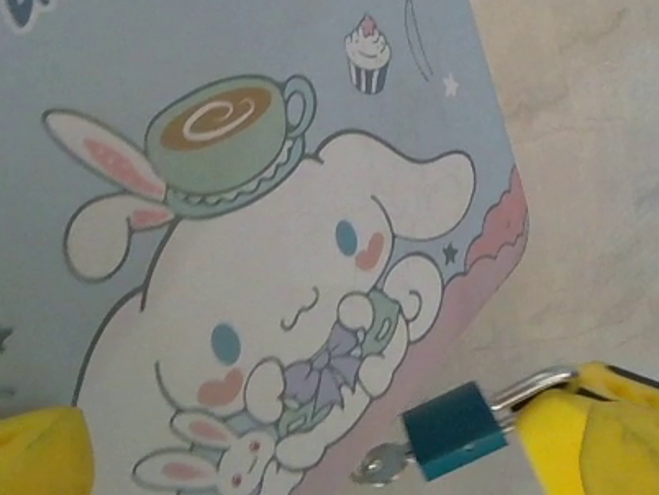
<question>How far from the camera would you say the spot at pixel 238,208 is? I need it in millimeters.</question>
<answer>116 mm</answer>
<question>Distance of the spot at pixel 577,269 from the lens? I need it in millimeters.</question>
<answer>370 mm</answer>
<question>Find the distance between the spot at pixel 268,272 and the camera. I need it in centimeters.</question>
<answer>12.2 cm</answer>
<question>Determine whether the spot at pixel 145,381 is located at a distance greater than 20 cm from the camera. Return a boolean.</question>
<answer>false</answer>
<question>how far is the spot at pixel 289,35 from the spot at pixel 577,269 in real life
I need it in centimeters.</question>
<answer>29.7 cm</answer>
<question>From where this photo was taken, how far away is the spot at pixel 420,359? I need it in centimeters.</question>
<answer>15.6 cm</answer>
